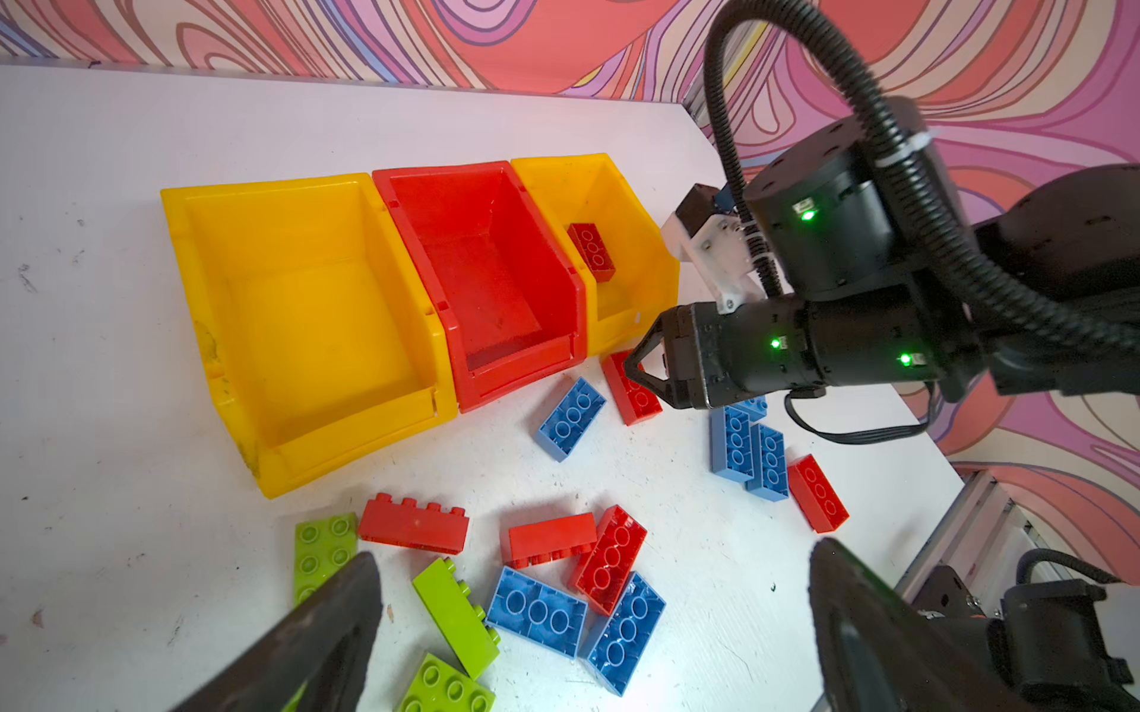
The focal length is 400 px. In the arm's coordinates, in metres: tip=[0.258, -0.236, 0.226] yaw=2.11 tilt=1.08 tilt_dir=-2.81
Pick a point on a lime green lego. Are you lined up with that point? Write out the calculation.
Lime green lego: at (457, 616)
Where the gripper would land if it went straight down: (455, 608)
Gap right in the picture ≈ 0.001 m
Gap up in the picture ≈ -0.004 m
Picture right, in the arm's axes = (cos(yaw), sin(yaw)) = (cos(2.11), sin(2.11)) = (-0.513, 0.858)
Picture up, in the arm's axes = (-sin(yaw), cos(yaw)) = (-0.858, -0.513)
Move = gap right × picture right + gap up × picture up = 0.001 × (-0.513, 0.858) + (-0.004) × (-0.858, -0.513) = (0.003, 0.003) m
New position = tip + move = (0.258, -0.236) + (0.003, 0.003) = (0.261, -0.233) m
Length of the move = √(0.003² + 0.003²) = 0.004 m
Lined up (within 0.02 m)? 0.004 < 0.02, so yes
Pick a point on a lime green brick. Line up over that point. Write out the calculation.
Lime green brick: at (322, 540)
Where the gripper would land if it went straight down: (455, 608)
Gap right in the picture ≈ -0.082 m
Gap up in the picture ≈ 0.033 m
Picture right, in the arm's axes = (cos(yaw), sin(yaw)) = (cos(2.11), sin(2.11)) = (-0.513, 0.858)
Picture up, in the arm's axes = (-sin(yaw), cos(yaw)) = (-0.858, -0.513)
Move = gap right × picture right + gap up × picture up = -0.082 × (-0.513, 0.858) + 0.033 × (-0.858, -0.513) = (0.014, -0.087) m
New position = tip + move = (0.258, -0.236) + (0.014, -0.087) = (0.272, -0.323) m
Length of the move = √(0.014² + (-0.087)²) = 0.088 m
Lined up to begin with (within 0.02 m)? 0.088 ≥ 0.02, so no
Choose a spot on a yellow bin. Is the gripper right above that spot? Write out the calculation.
Yellow bin: at (322, 345)
Where the gripper would land if it went straight down: (455, 608)
Gap right in the picture ≈ -0.122 m
Gap up in the picture ≈ 0.162 m
Picture right, in the arm's axes = (cos(yaw), sin(yaw)) = (cos(2.11), sin(2.11)) = (-0.513, 0.858)
Picture up, in the arm's axes = (-sin(yaw), cos(yaw)) = (-0.858, -0.513)
Move = gap right × picture right + gap up × picture up = -0.122 × (-0.513, 0.858) + 0.162 × (-0.858, -0.513) = (-0.076, -0.188) m
New position = tip + move = (0.258, -0.236) + (-0.076, -0.188) = (0.182, -0.424) m
Length of the move = √((-0.076)² + (-0.188)²) = 0.203 m
Lined up (within 0.02 m)? 0.203 ≥ 0.02, so no
